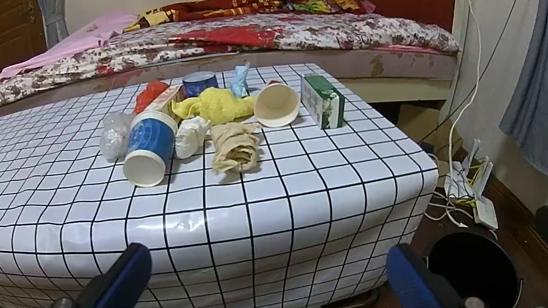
(1) If this photo were printed and then turned round through a full circle, which side would the blue paper cup at (150, 144) be on, right or left?
Solution: Left
(2) Looking from the camera, on which side of the tipped paper cup at (277, 104) would you fail to find the blue paper cup at (150, 144), right or left?
Solution: Right
